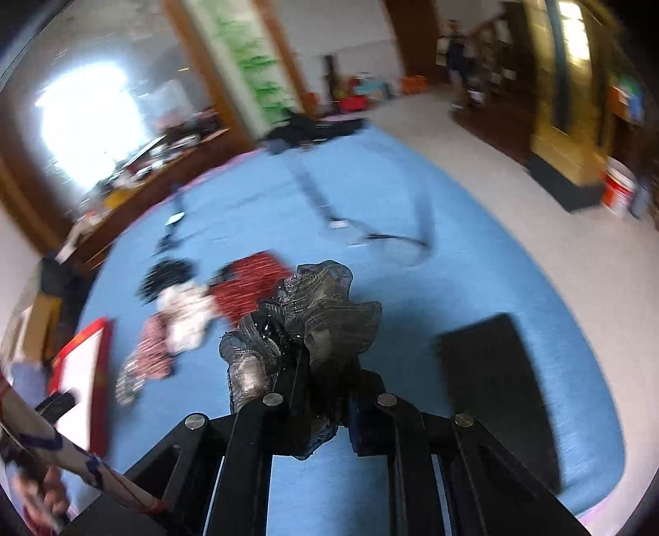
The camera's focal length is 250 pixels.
the grey-black gauze scrunchie located at (317, 313) distance to camera (centimeters):
12
extra depth of pixel (246, 218) over pixel (167, 349) (centimeters):
16
depth at pixel (250, 409) (centimeters):
7
the grey-black gauze scrunchie located at (317, 313) to pixel (250, 409) straight line (centimeters):
6
pixel (461, 266) z-depth (centimeters):
23
